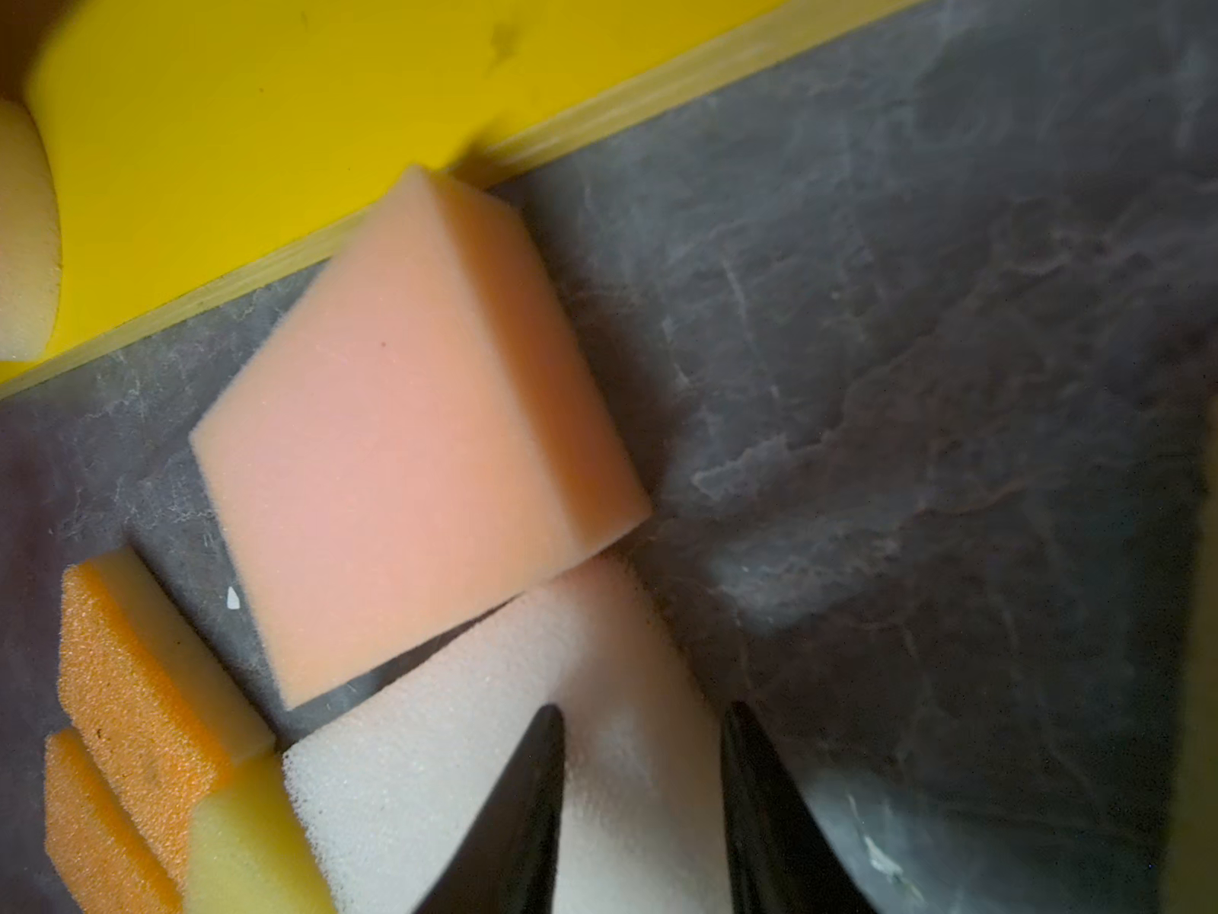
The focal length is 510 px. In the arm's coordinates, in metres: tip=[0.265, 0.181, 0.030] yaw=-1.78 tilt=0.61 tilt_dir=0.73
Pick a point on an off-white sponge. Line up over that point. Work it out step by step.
Off-white sponge: at (394, 772)
Spot straight below the gripper: (628, 737)
Offset right in the image ≈ -0.055 m
Offset up in the image ≈ -0.022 m
Image right, in the arm's axes = (cos(yaw), sin(yaw)) = (cos(-1.78), sin(-1.78)) = (-0.208, -0.978)
Image up, in the arm's axes = (-sin(yaw), cos(yaw)) = (0.978, -0.208)
Move = offset right × image right + offset up × image up = -0.055 × (-0.208, -0.978) + (-0.022) × (0.978, -0.208) = (-0.010, 0.058) m
New position = tip + move = (0.265, 0.181) + (-0.010, 0.058) = (0.255, 0.239) m
Distance to move = √((-0.010)² + 0.058²) = 0.059 m
Already lined up (within 0.02 m)? 0.059 ≥ 0.02, so no
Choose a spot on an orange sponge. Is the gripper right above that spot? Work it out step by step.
Orange sponge: at (115, 877)
Spot straight below the gripper: (628, 737)
Offset right in the image ≈ -0.250 m
Offset up in the image ≈ -0.141 m
Image right, in the arm's axes = (cos(yaw), sin(yaw)) = (cos(-1.78), sin(-1.78)) = (-0.208, -0.978)
Image up, in the arm's axes = (-sin(yaw), cos(yaw)) = (0.978, -0.208)
Move = offset right × image right + offset up × image up = -0.250 × (-0.208, -0.978) + (-0.141) × (0.978, -0.208) = (-0.086, 0.274) m
New position = tip + move = (0.265, 0.181) + (-0.086, 0.274) = (0.179, 0.455) m
Distance to move = √((-0.086)² + 0.274²) = 0.287 m
Lined up (within 0.02 m)? 0.287 ≥ 0.02, so no
